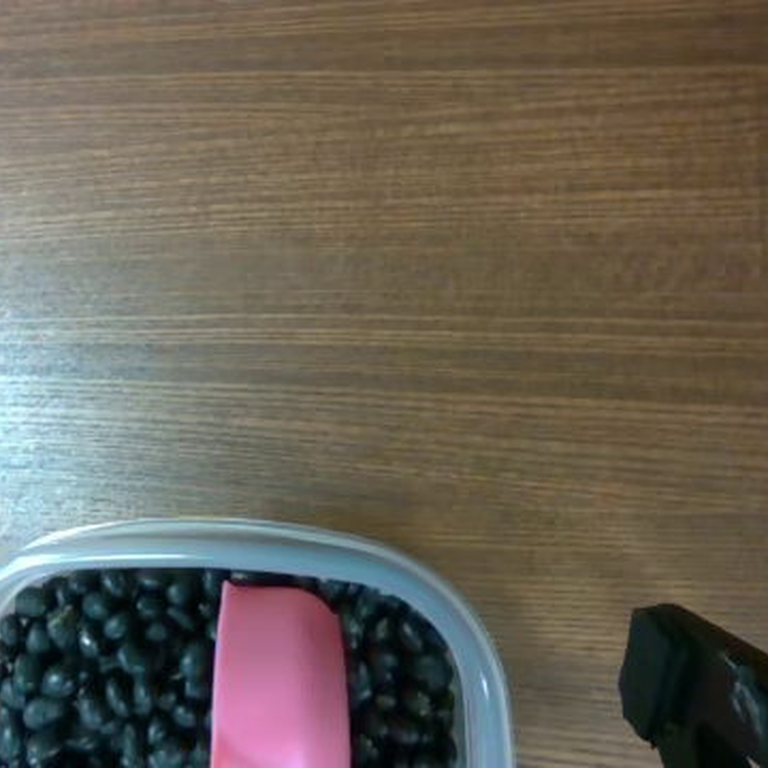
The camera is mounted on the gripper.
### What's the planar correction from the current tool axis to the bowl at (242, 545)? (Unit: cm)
1.8 cm left and 4.7 cm down

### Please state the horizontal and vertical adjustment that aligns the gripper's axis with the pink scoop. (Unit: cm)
0.8 cm left and 7.7 cm down

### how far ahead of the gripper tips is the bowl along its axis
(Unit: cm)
8.0 cm

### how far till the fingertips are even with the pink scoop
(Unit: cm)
5.7 cm

